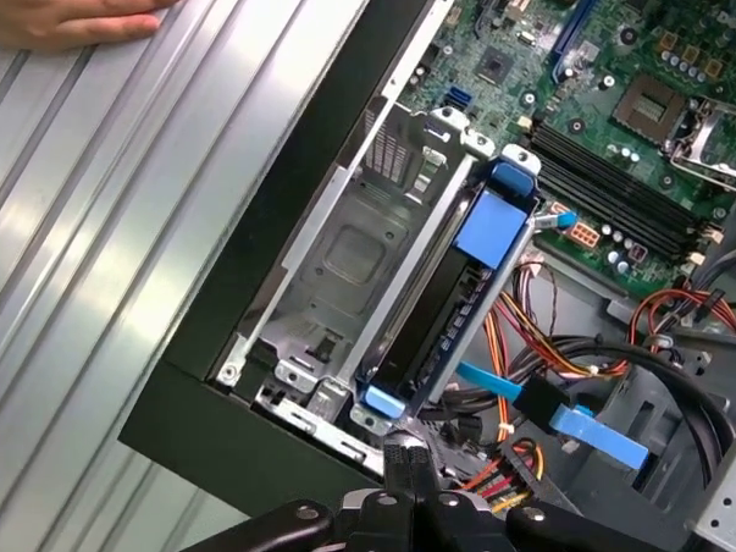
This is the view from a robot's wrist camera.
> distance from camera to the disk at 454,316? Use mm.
Close to 202 mm.
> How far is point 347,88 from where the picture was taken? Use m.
That's 0.182 m.
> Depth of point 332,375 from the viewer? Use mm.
200 mm.
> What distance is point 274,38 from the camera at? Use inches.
Point 274,38 sits about 14.1 in away.
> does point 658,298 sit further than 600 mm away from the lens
no
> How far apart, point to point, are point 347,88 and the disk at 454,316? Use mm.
Straight line: 100 mm.
